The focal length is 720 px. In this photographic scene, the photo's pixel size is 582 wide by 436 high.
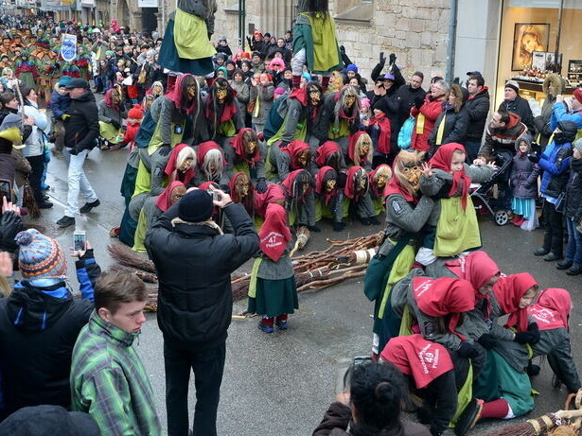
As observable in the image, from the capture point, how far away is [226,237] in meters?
4.04

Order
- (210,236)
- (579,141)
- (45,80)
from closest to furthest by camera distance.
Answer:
(210,236) < (579,141) < (45,80)

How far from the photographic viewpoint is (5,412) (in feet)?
11.6

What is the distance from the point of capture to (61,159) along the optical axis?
13646mm

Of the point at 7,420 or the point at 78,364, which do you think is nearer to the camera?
the point at 7,420

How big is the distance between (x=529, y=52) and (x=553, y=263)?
631 centimetres

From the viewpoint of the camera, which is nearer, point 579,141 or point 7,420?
point 7,420

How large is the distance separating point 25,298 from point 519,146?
24.3ft

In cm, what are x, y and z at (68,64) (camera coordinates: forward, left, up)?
(1679, 519, 357)

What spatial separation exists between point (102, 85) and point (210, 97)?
14.3m

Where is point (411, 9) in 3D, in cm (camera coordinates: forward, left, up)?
(1571, -261, 452)

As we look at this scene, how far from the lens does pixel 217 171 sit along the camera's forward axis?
27.0 ft

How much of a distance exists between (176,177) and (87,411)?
5.14m

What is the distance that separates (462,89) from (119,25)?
37.3 meters

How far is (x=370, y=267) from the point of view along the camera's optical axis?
575cm

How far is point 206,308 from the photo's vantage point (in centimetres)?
411

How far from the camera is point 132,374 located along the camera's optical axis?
3126 mm

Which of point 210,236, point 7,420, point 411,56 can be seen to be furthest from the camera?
point 411,56

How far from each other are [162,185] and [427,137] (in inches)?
161

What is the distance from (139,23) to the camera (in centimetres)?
3913

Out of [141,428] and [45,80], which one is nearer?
[141,428]

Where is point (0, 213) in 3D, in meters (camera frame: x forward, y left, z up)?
(6.88, 2.77, 0.05)

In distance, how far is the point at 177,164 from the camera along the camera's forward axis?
788 cm
